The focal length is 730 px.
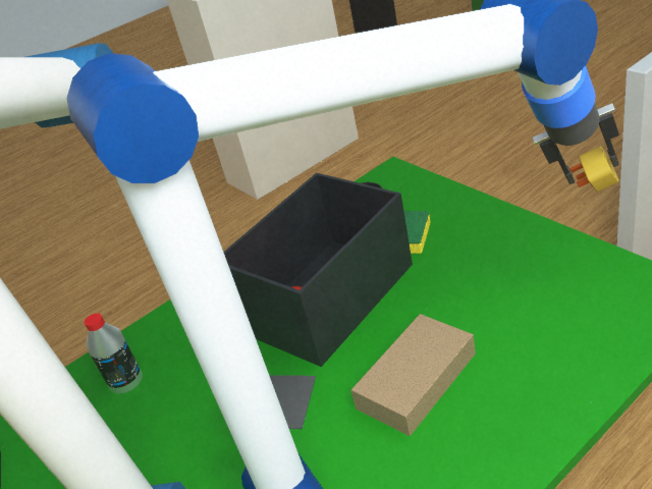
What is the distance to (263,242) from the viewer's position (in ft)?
4.463

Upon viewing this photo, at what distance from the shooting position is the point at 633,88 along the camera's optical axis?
1935 millimetres

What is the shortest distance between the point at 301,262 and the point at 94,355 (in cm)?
42.9

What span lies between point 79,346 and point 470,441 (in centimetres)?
197.1

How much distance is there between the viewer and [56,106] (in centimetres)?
86.0

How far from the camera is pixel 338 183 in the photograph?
1412 millimetres

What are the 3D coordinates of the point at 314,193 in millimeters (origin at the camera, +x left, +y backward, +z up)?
(23, -1445, 102)

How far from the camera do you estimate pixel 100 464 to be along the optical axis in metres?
0.814

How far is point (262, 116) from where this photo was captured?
614mm

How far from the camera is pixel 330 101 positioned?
63.2 cm

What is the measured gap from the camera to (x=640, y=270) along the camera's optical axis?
50.75 inches

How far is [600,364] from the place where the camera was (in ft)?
3.745

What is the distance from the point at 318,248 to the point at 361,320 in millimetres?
231

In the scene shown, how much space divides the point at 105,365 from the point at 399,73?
84.2 centimetres

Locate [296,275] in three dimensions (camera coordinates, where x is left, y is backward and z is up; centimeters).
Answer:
(5.8, -146.6, -6.2)

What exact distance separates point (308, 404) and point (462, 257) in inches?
17.23

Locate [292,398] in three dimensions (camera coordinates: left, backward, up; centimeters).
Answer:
(5.5, -121.4, -25.6)
